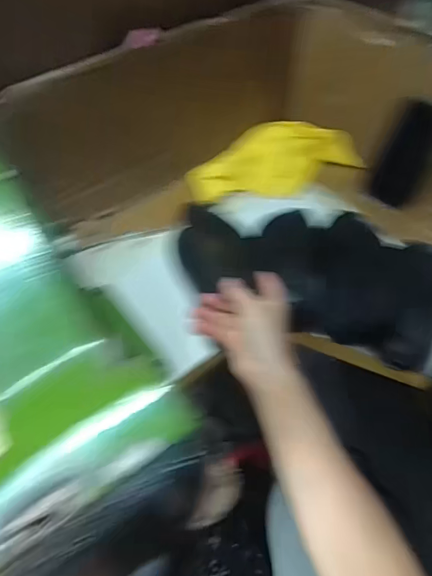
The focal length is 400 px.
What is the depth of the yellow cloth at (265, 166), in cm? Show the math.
Endpoints: (191, 197), (350, 135)
True size: about 32.8 cm
Size in pixels = sqrt((350 - 191)^2 + (197 - 135)^2) = 171 px
Depth = focal length * true size / size in pixels = 400 * 32.8 / 171 = 76.7 cm
